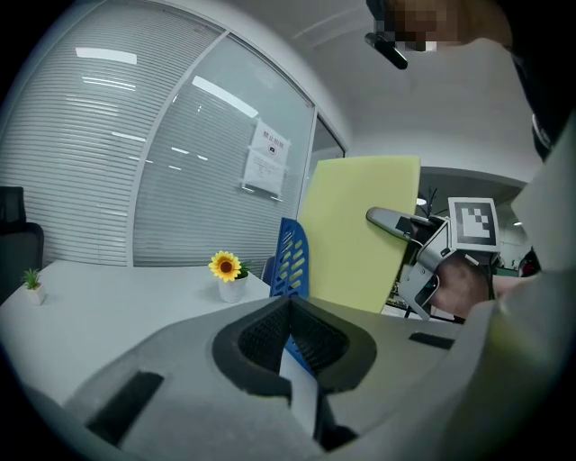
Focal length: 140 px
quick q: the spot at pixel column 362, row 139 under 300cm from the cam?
Yes.

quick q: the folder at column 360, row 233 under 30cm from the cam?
Yes.

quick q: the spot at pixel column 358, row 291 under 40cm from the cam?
Yes.

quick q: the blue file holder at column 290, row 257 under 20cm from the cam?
No.

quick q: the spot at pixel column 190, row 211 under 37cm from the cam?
No.

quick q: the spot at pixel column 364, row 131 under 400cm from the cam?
Yes.

